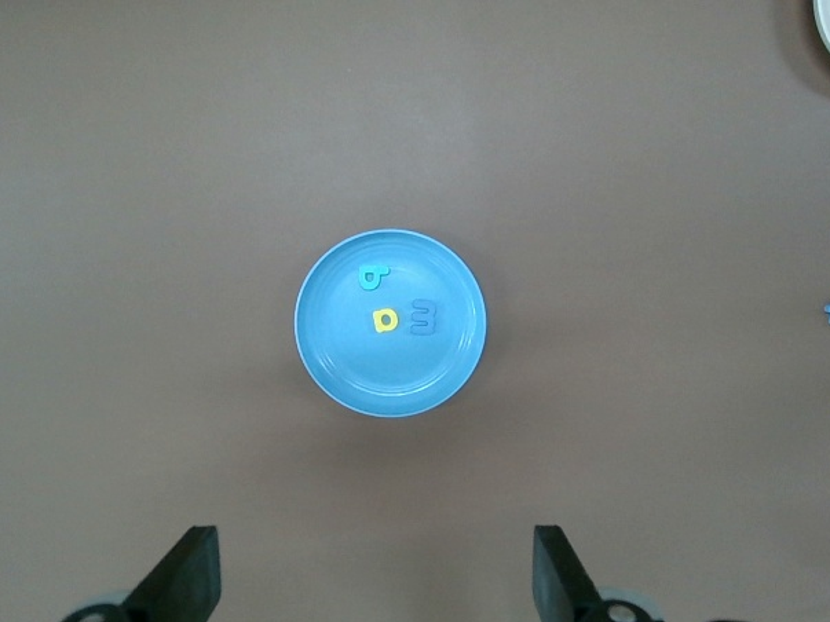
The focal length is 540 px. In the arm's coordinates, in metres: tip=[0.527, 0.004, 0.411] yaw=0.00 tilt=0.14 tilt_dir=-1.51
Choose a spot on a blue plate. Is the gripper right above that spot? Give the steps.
Blue plate: pixel (390, 317)
Going straight down, the gripper lands at: (398, 309)
Error right in the picture ≈ -0.009 m
Error up in the picture ≈ -0.008 m
Picture right, in the arm's axes = (cos(yaw), sin(yaw)) = (cos(0.00), sin(0.00)) = (1.000, 0.000)
Picture up, in the arm's axes = (-sin(yaw), cos(yaw)) = (0.000, 1.000)
Move = error right × picture right + error up × picture up = -0.009 × (1.000, 0.000) + (-0.008) × (0.000, 1.000) = (-0.009, -0.008) m
New position = tip + move = (0.527, 0.004) + (-0.009, -0.008) = (0.518, -0.004) m
Distance to move = √((-0.009)² + (-0.008)²) = 0.012 m
Lined up (within 0.02 m)? 0.012 < 0.02, so yes
